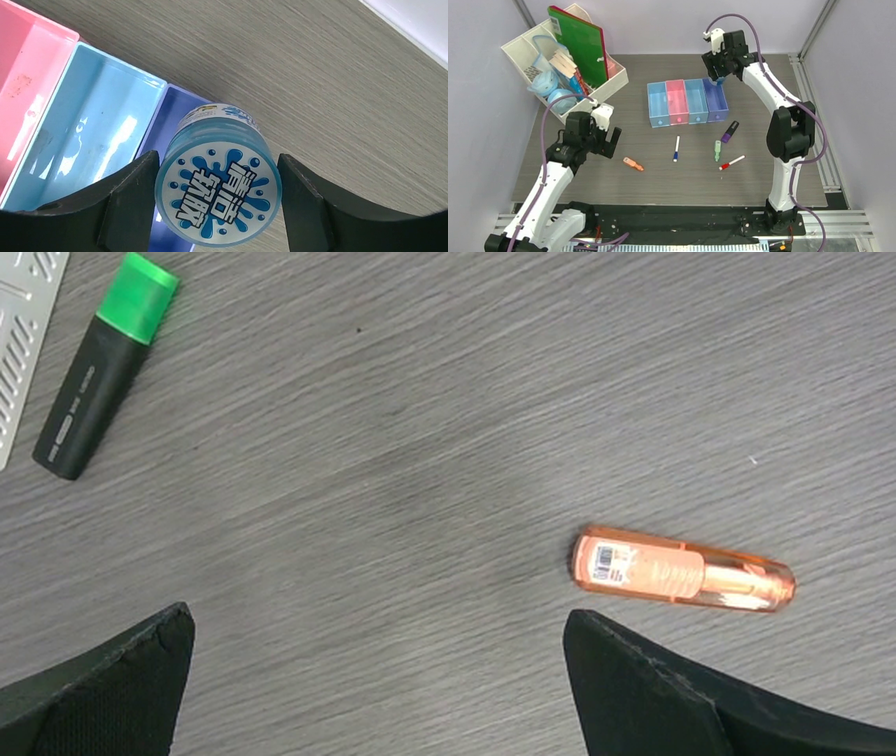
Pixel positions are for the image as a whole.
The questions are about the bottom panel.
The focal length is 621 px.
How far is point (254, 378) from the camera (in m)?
0.276
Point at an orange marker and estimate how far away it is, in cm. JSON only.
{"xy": [681, 572], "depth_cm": 24.2}
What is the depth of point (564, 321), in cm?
25.5
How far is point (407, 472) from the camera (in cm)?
26.9
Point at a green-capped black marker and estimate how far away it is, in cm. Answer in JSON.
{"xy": [106, 387], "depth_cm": 27.3}
